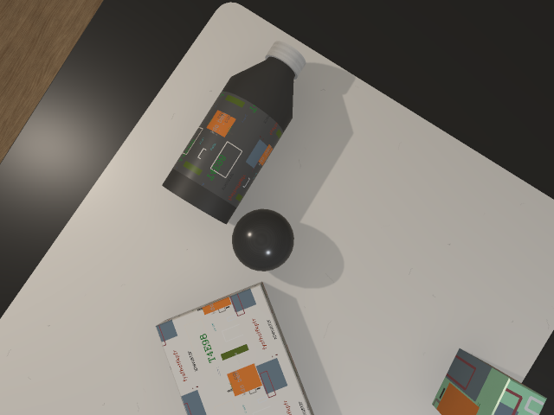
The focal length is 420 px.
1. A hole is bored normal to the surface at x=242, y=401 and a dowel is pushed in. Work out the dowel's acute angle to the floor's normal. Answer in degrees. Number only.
0
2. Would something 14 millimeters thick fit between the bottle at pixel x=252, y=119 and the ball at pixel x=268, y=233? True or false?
False.
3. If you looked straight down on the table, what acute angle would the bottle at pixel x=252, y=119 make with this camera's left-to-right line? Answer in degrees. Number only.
59
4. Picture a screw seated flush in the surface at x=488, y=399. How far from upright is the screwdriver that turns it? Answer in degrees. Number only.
90
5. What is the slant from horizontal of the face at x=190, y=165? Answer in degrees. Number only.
25
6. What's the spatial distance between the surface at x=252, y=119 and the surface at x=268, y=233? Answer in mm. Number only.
82
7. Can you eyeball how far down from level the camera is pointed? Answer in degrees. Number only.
85
